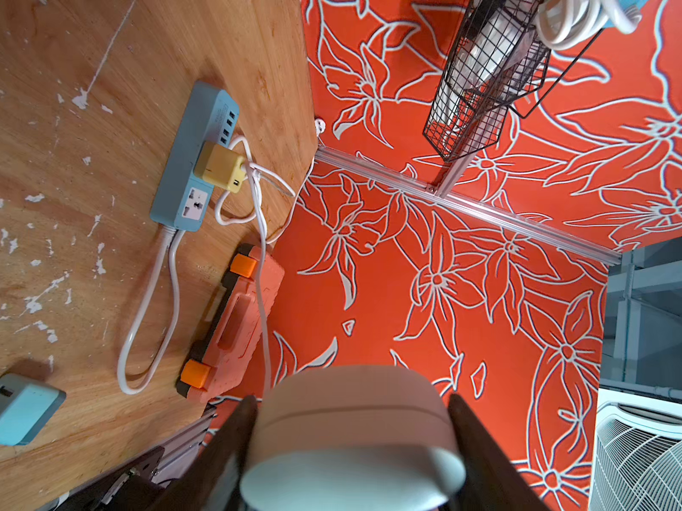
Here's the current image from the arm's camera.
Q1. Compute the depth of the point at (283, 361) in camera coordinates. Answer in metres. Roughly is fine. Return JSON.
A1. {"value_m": 0.78}

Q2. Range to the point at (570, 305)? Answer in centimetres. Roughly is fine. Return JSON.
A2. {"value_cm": 81}

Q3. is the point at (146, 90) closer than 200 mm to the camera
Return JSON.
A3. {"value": false}

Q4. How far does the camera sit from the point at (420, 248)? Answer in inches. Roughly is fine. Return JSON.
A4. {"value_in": 34}

